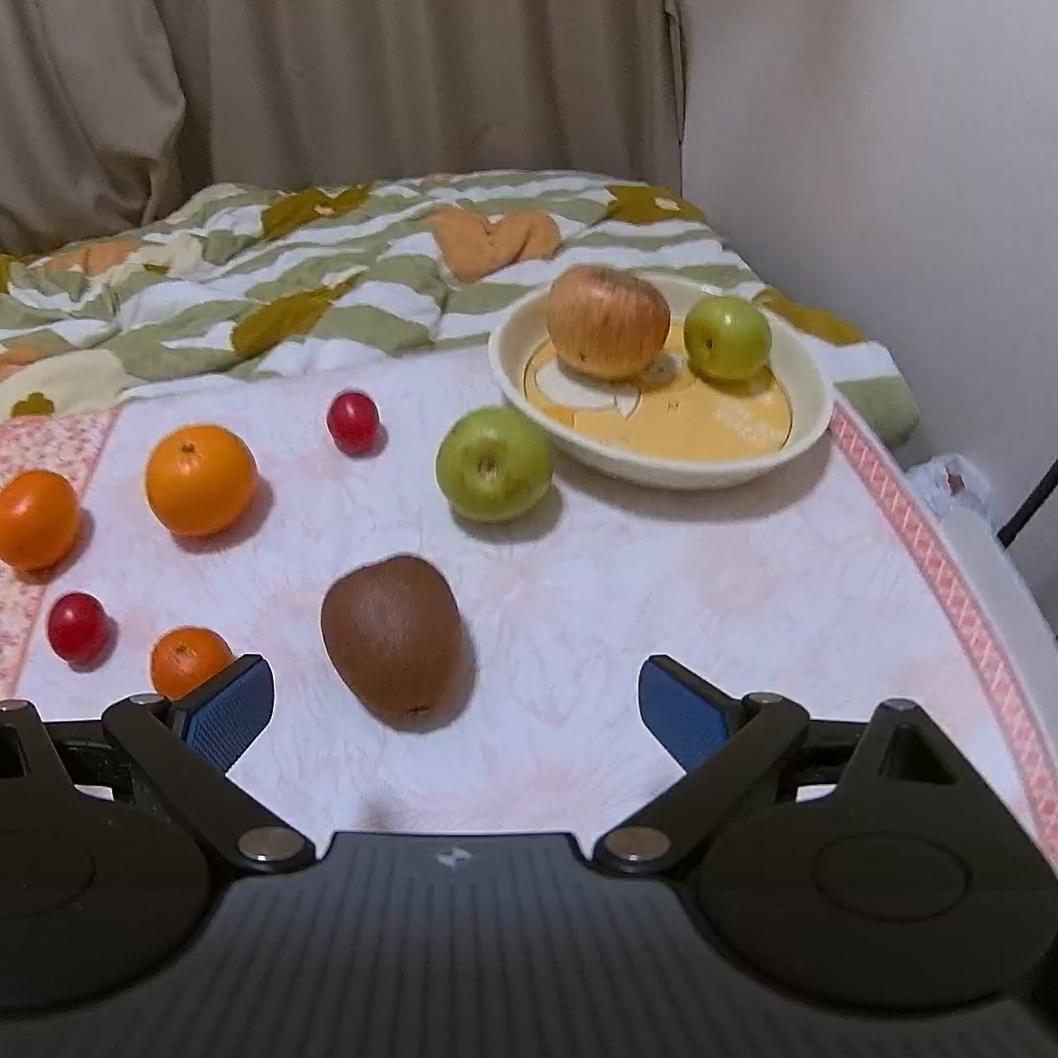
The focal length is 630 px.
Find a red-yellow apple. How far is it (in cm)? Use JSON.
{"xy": [608, 320], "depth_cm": 31.7}
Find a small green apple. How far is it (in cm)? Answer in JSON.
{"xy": [725, 336], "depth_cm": 32.6}
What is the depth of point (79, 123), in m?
0.995
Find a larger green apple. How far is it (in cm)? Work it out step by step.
Pixel: (495, 462)
Endpoints: (444, 495), (545, 434)
Size in the image = sqrt((545 - 444)^2 + (495 - 434)^2) = 118 px
Real size: about 5.3 cm
Depth = focal length * real size / size in the image = 630 * 5.3 / 118 = 28.3 cm
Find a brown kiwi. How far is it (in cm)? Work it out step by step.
Pixel: (398, 638)
Endpoints: (371, 565), (419, 713)
Size in the image = sqrt((419 - 371)^2 + (713 - 565)^2) = 156 px
Real size: about 5.9 cm
Depth = focal length * real size / size in the image = 630 * 5.9 / 156 = 23.8 cm
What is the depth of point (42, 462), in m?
0.366
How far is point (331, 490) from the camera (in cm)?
32.2
